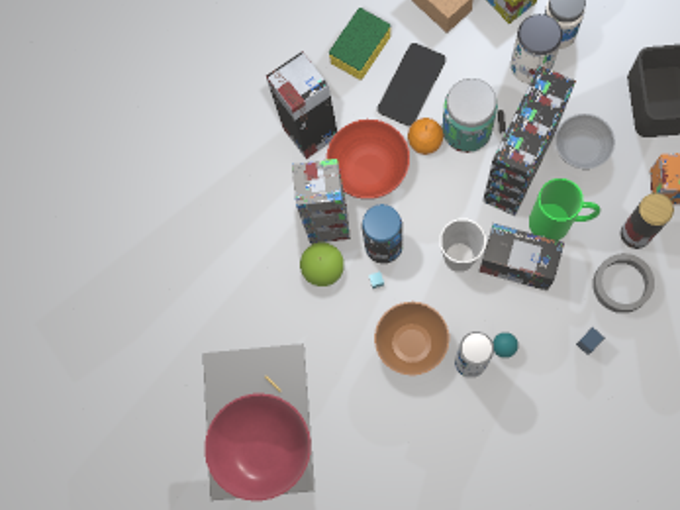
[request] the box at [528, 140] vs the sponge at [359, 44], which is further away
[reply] The sponge.
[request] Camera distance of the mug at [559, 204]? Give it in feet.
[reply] 4.9 ft.
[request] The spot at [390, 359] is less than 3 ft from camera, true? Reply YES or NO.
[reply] NO.
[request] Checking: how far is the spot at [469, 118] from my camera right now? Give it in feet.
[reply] 4.7 ft.
